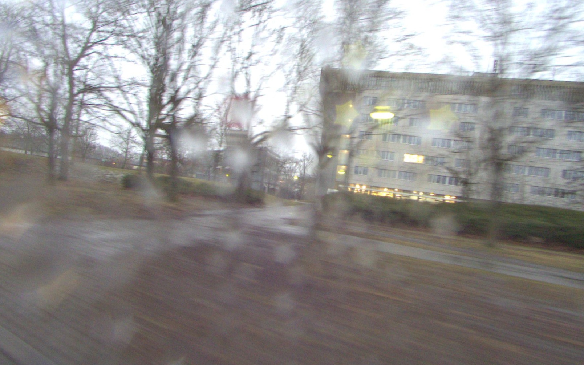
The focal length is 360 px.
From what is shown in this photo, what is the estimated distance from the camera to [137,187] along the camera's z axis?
80.5 feet

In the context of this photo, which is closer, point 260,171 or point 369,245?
point 260,171

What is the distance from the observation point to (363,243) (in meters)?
10.6

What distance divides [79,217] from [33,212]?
3.65 feet

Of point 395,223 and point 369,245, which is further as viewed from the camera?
point 395,223

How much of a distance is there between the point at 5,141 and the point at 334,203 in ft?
57.4

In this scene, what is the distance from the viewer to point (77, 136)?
31.7 meters

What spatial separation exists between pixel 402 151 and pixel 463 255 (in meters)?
68.2

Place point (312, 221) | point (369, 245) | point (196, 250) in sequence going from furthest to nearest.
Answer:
point (369, 245) > point (196, 250) > point (312, 221)

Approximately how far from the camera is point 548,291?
6.88 meters

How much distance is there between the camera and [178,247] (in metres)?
7.32

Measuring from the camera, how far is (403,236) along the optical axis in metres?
15.8

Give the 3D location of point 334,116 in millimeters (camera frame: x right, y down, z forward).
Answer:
(709, -1054, 6056)

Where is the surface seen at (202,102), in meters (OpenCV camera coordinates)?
(-1.54, -1.31, 6.18)

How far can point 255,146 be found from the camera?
6.34 meters

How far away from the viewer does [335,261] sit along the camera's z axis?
742 centimetres

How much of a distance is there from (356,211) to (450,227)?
5.40m

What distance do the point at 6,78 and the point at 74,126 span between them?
51.5 ft

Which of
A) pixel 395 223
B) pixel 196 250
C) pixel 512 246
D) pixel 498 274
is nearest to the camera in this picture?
pixel 196 250

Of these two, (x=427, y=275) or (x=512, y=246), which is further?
(x=512, y=246)

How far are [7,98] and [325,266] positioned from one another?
59.2 feet

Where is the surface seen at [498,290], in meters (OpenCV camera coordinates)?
(3.88, 1.94, 6.71)

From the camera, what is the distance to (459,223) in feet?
67.9
